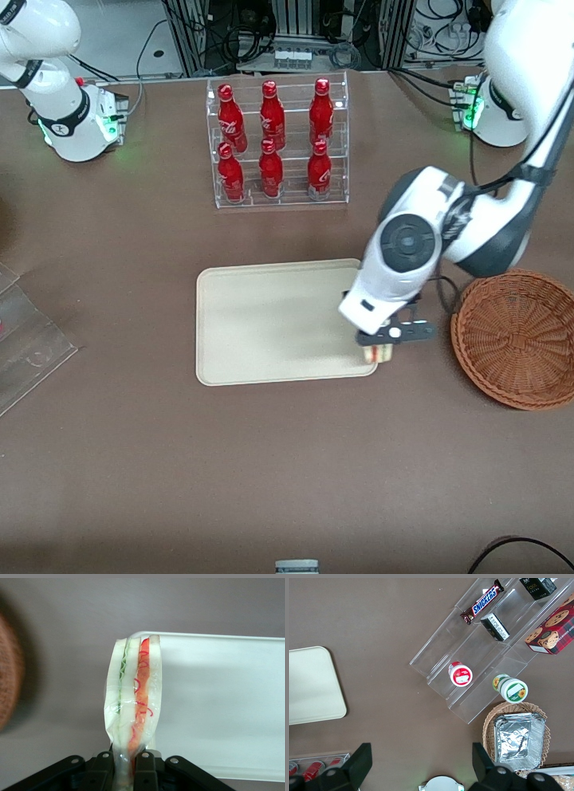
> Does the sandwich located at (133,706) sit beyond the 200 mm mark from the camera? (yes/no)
No.
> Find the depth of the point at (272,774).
The depth of the point at (272,774) is 337 mm.
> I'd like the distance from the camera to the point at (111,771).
The point at (111,771) appears at a camera distance of 103 mm.
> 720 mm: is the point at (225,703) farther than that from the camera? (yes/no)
No.
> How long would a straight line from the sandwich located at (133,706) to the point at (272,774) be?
The straight-line distance between the sandwich located at (133,706) and the point at (272,774) is 368 mm.
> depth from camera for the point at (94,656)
The camera sees the point at (94,656) at a depth of 286 mm.
